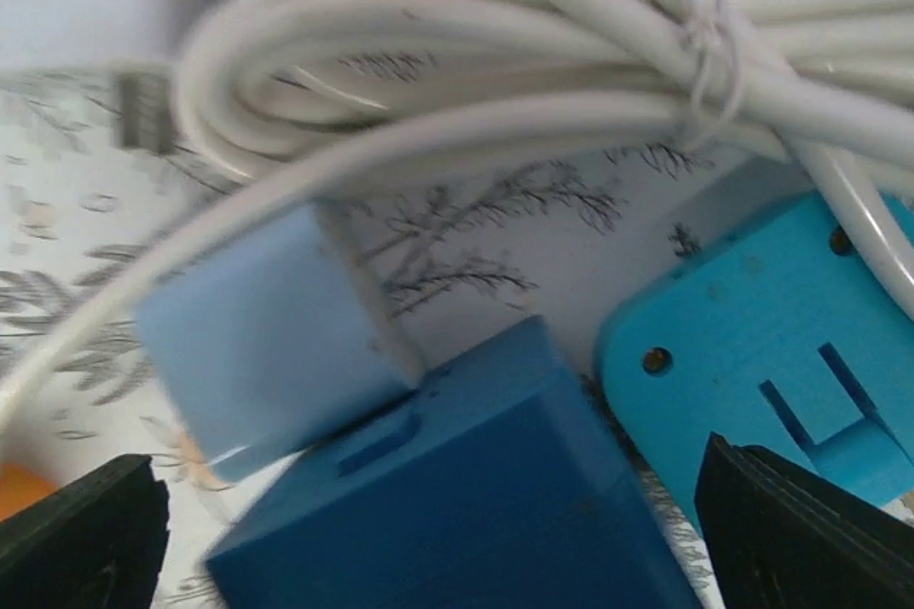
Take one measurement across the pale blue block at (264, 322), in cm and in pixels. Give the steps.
True span ~ 4.0 cm
Endpoints: (224, 246), (325, 436)
Span in pixels = sqrt((325 - 224)**2 + (436 - 246)**2) = 215 px
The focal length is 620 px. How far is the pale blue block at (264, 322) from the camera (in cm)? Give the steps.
Depth = focal length * true span / span in pixels = 620 * 4.0 / 215 = 11.5 cm
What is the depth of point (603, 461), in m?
0.081
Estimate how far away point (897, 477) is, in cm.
11.5
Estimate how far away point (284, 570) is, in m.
0.083
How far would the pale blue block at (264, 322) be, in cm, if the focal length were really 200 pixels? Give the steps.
Depth = focal length * true span / span in pixels = 200 * 4.0 / 215 = 3.7 cm
